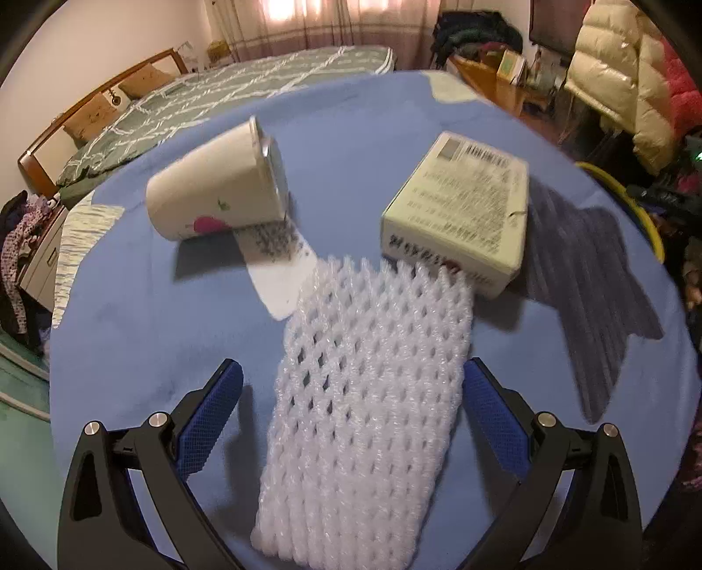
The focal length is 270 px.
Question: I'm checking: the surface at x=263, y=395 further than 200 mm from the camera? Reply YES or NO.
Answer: NO

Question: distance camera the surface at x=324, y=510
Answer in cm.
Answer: 7.5 cm

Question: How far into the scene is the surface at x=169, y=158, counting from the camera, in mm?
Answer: 229 mm

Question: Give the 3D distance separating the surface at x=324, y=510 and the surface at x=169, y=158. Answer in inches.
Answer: 13.3 in

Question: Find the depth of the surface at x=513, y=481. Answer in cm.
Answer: 8.5 cm

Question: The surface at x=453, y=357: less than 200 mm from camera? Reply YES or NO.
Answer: YES

